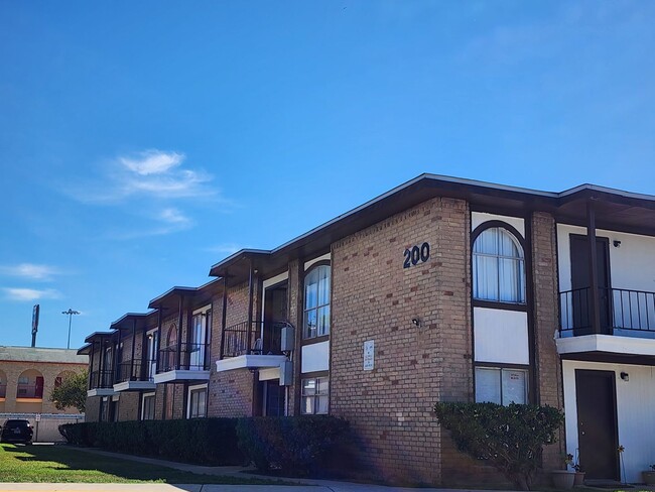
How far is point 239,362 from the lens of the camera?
22.4 meters

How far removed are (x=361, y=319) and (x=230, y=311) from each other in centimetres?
966

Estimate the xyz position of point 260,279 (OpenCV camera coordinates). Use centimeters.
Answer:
(-206, 104, 2516)

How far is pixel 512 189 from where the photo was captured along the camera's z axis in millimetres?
15883

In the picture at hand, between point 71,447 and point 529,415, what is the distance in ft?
88.3

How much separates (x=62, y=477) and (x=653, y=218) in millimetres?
13081

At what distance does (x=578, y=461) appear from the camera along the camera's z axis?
16.2 m

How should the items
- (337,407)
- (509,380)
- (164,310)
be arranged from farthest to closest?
(164,310) > (337,407) > (509,380)

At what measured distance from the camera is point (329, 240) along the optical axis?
66.3 ft

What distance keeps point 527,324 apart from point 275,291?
10.3 meters

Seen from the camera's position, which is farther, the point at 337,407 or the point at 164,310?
the point at 164,310

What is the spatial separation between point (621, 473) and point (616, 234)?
16.7 feet

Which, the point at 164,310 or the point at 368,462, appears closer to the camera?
the point at 368,462

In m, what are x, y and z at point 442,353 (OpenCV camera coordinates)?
(2.17, 2.02, 15.43)

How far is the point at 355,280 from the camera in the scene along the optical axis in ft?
63.1

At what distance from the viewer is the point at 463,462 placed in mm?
14992

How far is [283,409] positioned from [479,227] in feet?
29.7

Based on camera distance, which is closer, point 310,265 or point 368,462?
point 368,462

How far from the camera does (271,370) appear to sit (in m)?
23.0

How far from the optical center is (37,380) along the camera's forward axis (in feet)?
232

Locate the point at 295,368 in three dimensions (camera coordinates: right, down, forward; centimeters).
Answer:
(-84, 323, 2161)

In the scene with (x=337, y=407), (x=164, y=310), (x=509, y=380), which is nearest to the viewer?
(x=509, y=380)

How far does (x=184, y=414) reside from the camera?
3042cm
